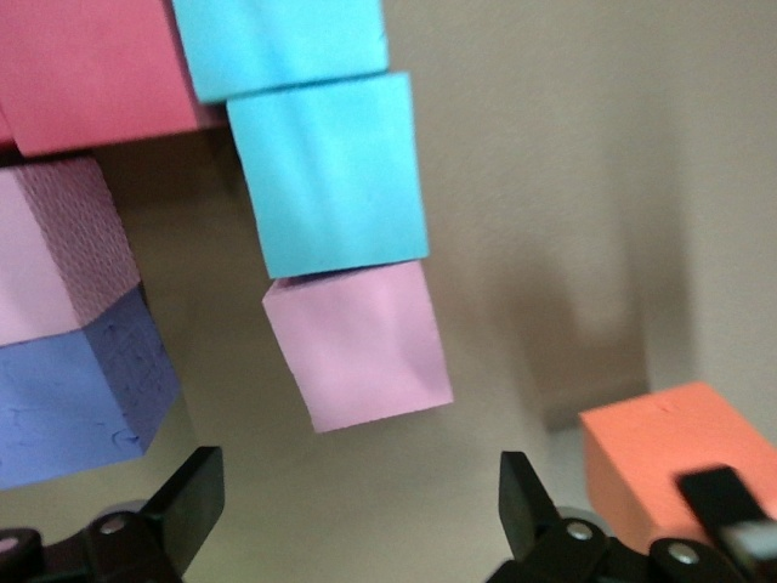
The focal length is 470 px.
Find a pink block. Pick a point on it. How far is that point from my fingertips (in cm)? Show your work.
Where the fingertips would meet: at (362, 474), depth: about 16.4 cm
Pink block: at (358, 347), depth: about 17.9 cm
Forward = object depth - fingertip depth = 17.9 - 16.4 = 1.5 cm
Right of the fingertips: about -0.2 cm
Down from the fingertips: about -4.3 cm
Total distance = sqrt(forward^2 + right^2 + down^2) = sqrt(1.5^2 + (-0.2)^2 + (-4.3)^2) = 4.6 cm
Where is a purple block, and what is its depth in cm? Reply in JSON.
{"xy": [74, 389], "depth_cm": 18.3}
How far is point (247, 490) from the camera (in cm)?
27.6
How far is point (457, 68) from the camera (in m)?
0.20
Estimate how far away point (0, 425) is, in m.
0.18
